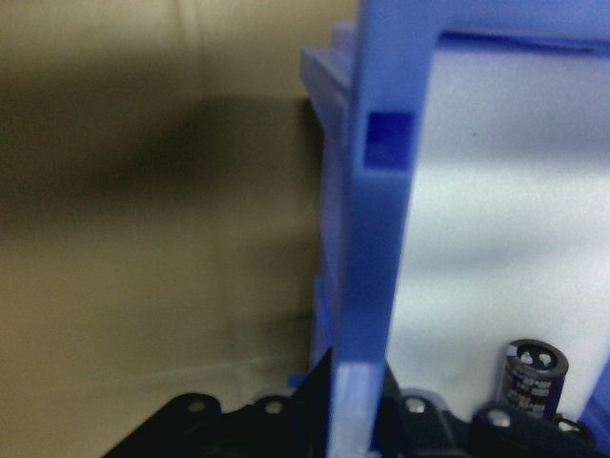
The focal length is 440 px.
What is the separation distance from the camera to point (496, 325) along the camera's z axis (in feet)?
0.743

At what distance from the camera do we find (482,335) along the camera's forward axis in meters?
0.228

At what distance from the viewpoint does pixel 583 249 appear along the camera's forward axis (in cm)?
21.2

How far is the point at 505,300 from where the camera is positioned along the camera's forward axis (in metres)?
0.219

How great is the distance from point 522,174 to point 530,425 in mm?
117

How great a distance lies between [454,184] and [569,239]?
6.9 cm

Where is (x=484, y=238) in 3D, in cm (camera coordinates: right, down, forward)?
(8.1, 0.4, 20.3)

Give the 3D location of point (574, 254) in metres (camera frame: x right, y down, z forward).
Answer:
(0.128, 0.012, 0.213)

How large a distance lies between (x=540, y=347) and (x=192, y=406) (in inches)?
7.42

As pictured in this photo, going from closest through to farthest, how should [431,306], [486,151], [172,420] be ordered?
1. [172,420]
2. [486,151]
3. [431,306]

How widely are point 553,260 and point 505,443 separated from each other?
136 mm

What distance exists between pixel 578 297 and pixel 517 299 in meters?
0.033

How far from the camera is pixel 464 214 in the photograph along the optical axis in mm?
196

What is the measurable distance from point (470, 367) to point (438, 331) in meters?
0.036

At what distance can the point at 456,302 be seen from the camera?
0.216 meters

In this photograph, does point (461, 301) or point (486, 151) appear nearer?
point (486, 151)

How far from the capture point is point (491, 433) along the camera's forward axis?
0.340 feet

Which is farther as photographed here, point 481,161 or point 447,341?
point 447,341

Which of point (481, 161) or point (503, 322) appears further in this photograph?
point (503, 322)

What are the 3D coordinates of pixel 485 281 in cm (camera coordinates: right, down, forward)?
(8.5, 2.5, 21.3)

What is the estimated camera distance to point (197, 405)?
11.5cm

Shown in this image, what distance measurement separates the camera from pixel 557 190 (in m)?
0.198

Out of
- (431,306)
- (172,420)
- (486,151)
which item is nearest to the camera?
(172,420)
